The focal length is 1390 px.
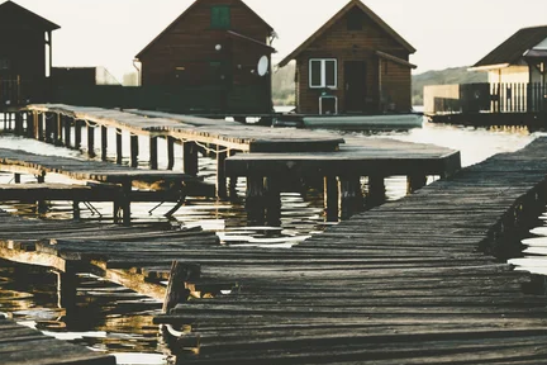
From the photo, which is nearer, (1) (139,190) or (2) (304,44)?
(1) (139,190)

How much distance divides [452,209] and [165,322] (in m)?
7.28

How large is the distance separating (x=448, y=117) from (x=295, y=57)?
748cm

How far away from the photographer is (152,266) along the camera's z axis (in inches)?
390

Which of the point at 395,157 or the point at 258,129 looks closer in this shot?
the point at 395,157

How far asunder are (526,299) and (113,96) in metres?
47.2

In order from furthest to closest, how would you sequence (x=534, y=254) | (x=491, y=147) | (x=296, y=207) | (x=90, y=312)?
(x=491, y=147) → (x=296, y=207) → (x=534, y=254) → (x=90, y=312)

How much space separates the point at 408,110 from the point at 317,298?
2195 inches

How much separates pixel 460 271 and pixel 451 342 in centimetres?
255

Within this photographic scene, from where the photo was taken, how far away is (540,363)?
252 inches

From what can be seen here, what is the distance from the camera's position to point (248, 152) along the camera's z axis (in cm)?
2085

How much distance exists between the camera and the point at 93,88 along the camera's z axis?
53.8 metres

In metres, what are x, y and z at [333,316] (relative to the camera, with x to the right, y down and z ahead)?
(0.33, 0.74, 7.71)

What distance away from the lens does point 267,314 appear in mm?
7653

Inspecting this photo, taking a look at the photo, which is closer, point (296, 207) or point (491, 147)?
point (296, 207)

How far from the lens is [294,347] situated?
22.2 ft

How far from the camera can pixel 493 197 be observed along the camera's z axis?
16.2 metres

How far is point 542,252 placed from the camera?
1600 centimetres

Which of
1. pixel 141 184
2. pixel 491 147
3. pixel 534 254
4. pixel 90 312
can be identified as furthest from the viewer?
pixel 491 147

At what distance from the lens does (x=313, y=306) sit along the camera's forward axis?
8024mm

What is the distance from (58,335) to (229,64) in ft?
173

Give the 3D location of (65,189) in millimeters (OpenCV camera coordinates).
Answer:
(-2649, 89, 17645)

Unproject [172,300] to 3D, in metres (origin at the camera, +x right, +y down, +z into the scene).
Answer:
(-0.65, 0.76, 8.92)
